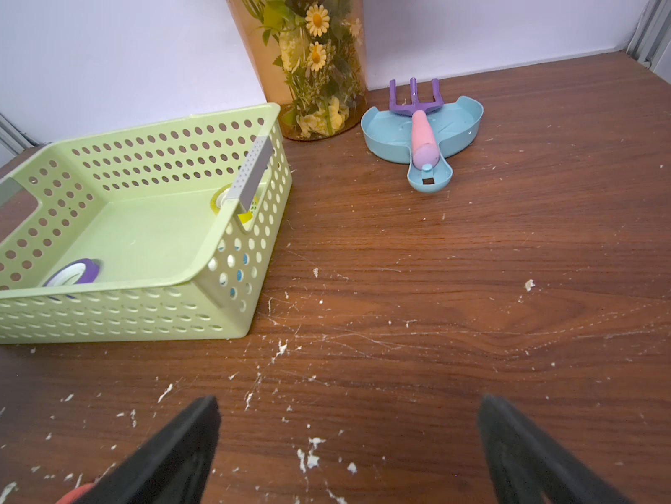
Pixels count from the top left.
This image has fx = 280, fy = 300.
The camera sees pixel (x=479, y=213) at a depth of 26 cm.
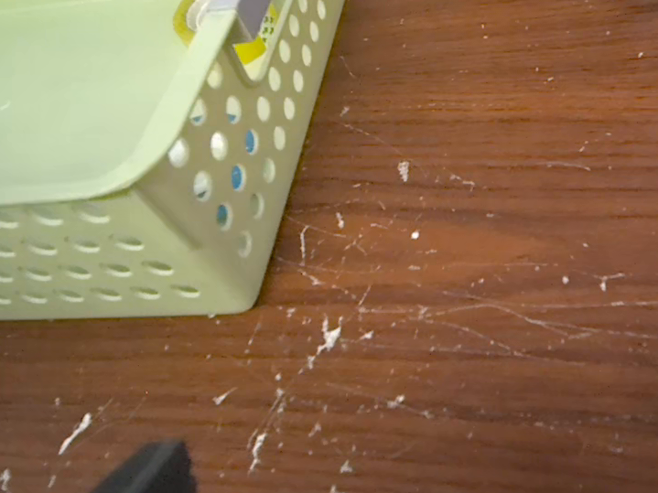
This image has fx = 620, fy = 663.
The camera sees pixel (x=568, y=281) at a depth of 21 cm.
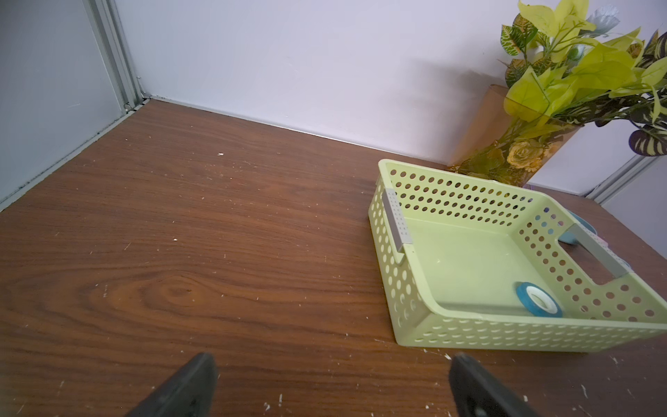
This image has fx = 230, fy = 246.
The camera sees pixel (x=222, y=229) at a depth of 29 cm.
